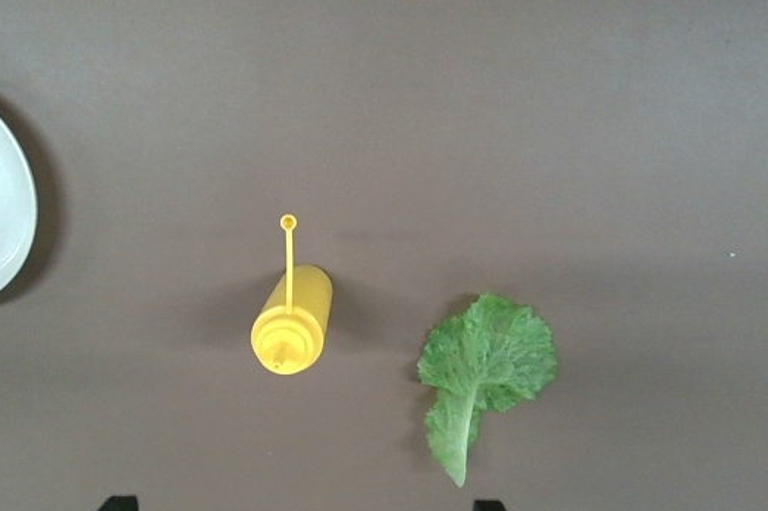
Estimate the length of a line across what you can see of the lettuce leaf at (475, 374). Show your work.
Physical span ~ 14.4 cm
Opposite edges: (427, 431), (531, 309)
Span in pixels = sqrt((531 - 427)**2 + (431 - 309)**2) = 160 px
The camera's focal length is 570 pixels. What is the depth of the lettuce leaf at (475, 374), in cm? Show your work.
Distance = focal length * physical span / span in pixels = 570 * 14.4 / 160 = 51.3 cm
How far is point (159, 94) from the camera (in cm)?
46.3
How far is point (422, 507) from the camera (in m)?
0.567
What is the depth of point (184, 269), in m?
0.503
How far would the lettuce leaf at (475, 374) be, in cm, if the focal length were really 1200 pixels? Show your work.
Distance = focal length * physical span / span in pixels = 1200 * 14.4 / 160 = 108.0 cm
